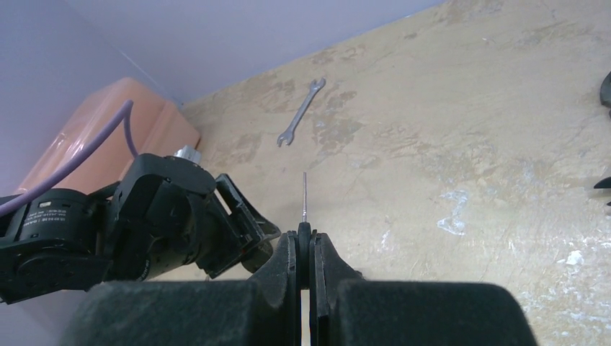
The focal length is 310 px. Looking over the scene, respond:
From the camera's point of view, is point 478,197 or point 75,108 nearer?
point 478,197

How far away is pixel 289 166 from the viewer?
22.20 inches

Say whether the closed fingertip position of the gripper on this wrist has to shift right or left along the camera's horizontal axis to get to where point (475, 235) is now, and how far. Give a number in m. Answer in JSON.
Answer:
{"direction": "right", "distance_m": 0.186}

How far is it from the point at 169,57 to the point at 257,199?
53.5cm

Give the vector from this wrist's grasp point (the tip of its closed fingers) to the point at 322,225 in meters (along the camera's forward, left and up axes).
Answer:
(0.313, -0.018, -0.044)

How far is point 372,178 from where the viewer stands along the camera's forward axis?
1.510 ft

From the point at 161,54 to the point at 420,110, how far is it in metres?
0.707

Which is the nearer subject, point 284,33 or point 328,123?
point 328,123

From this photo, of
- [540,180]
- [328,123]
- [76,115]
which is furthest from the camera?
[76,115]

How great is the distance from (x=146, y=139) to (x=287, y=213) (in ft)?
1.194

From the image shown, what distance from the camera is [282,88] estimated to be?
71.5 cm

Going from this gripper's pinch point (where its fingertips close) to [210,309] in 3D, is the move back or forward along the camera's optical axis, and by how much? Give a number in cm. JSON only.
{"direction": "back", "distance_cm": 11.6}

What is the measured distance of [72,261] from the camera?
0.773ft

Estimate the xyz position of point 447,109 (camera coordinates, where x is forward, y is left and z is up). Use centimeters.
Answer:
(45.5, -19.8, 9.9)

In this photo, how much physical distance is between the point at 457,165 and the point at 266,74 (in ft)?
1.789

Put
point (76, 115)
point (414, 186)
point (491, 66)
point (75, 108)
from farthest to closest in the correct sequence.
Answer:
point (75, 108)
point (76, 115)
point (491, 66)
point (414, 186)

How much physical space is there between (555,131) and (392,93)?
240mm

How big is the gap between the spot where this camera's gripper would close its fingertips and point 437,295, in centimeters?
11.7

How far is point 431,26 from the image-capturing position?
568mm

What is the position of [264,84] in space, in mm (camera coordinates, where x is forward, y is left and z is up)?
(766, 114, 227)

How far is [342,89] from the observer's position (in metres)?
0.603

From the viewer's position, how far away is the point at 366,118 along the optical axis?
53.0 cm

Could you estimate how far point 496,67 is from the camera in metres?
0.449

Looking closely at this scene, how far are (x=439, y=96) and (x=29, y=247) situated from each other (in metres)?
0.501

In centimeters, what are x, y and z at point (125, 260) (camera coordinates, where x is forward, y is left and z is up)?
(27.0, 16.2, -7.2)

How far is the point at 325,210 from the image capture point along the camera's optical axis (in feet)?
1.549

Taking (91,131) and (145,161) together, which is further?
(91,131)
